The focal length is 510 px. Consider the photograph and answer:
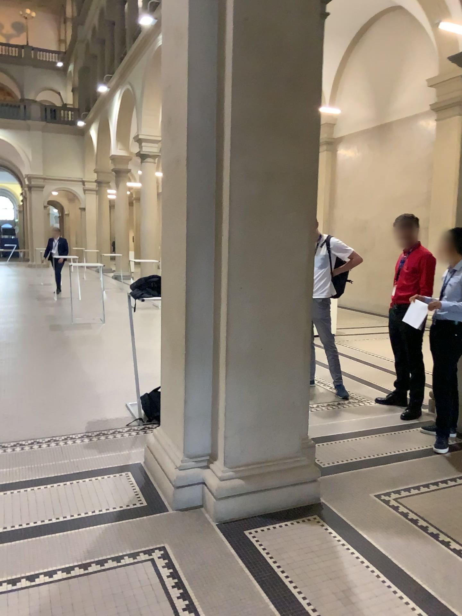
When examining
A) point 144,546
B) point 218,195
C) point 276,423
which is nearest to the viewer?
point 144,546

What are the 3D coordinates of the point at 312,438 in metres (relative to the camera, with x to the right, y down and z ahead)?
(0.67, 1.11, 4.15)

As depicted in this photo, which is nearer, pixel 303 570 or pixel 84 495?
pixel 303 570

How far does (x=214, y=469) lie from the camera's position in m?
3.09

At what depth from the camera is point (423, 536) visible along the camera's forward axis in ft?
9.11

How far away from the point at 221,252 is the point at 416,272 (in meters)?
2.44

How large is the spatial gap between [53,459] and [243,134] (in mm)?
2586

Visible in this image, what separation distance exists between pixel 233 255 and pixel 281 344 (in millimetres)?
620

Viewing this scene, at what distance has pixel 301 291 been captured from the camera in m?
3.20

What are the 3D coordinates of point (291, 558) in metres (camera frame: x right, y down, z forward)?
(0.31, 1.29, 2.57)

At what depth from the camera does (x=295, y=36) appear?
9.53 feet

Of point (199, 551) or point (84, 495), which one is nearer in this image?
point (199, 551)

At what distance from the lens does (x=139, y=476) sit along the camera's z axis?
345 centimetres

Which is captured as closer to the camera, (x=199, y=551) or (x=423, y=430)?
(x=199, y=551)

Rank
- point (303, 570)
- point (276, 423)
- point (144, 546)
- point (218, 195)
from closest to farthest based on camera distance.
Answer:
point (303, 570) → point (144, 546) → point (218, 195) → point (276, 423)

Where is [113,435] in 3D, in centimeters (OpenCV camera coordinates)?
(-94, 108, 412)

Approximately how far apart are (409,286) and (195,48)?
2.86 metres

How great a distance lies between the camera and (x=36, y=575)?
2.41m

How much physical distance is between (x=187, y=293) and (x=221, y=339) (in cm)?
38

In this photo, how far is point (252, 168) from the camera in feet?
9.39

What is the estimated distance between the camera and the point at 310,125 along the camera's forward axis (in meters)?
3.17

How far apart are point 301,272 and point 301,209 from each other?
0.38 meters

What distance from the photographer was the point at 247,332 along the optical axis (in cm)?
297
